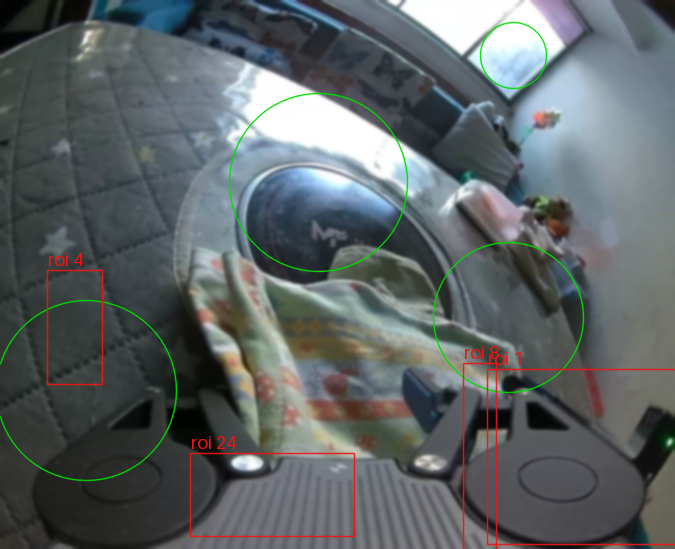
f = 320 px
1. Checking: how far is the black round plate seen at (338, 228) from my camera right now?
27.7cm or so.
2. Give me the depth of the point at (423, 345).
I'd say 20.8cm.
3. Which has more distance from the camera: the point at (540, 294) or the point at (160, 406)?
I think the point at (540, 294).
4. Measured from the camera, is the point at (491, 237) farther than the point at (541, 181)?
No.
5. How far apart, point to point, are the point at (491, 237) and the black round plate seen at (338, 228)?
Roughly 34.8cm.
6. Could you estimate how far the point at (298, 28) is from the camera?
It's 116.2cm away.
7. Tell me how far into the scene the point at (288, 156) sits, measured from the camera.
The point at (288, 156) sits about 29.7cm away.
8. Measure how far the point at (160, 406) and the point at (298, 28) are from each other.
Roughly 178.1cm in a straight line.
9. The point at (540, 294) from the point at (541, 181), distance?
Close to 192.7cm.
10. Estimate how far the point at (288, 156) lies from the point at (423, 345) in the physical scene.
roughly 22.6cm
